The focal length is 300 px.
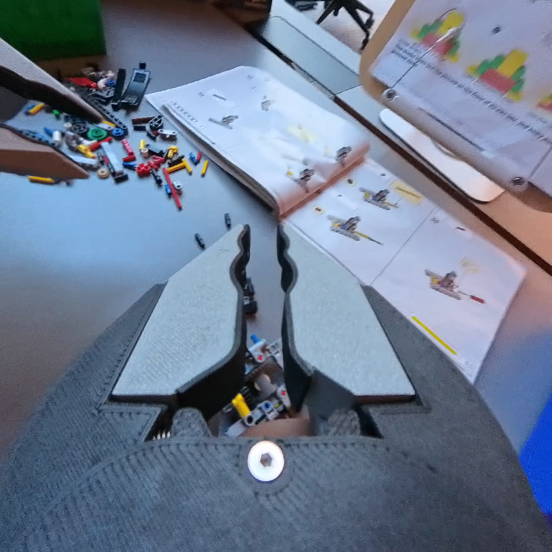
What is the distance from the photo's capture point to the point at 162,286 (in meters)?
0.094

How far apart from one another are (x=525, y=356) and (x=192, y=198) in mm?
407

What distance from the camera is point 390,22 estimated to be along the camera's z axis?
0.381m

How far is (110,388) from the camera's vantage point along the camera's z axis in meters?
0.065

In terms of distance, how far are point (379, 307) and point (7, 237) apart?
34.6 centimetres

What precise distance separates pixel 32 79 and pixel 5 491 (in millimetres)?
214

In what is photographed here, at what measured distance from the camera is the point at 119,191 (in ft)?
1.062

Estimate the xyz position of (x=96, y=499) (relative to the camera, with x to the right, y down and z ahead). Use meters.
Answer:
(-0.027, 0.034, 0.047)

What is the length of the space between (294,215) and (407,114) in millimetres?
217

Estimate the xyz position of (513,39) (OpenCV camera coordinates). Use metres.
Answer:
(0.270, -0.272, 0.333)

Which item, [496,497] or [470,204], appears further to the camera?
[470,204]

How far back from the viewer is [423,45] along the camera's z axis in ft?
1.218

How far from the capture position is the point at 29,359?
0.776ft

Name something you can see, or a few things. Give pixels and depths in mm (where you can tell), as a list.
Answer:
- small black assembly [250,293]
- grey assembly [261,385]: 246 mm
- green bin [24,0]: 325 mm
- open instruction booklet [294,150]: 381 mm
- picture sheet [505,54]: 340 mm

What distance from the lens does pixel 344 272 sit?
0.103 meters

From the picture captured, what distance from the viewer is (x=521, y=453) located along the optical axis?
0.944ft

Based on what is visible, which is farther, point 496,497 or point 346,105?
point 346,105

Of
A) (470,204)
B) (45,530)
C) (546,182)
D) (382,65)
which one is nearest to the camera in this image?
(45,530)
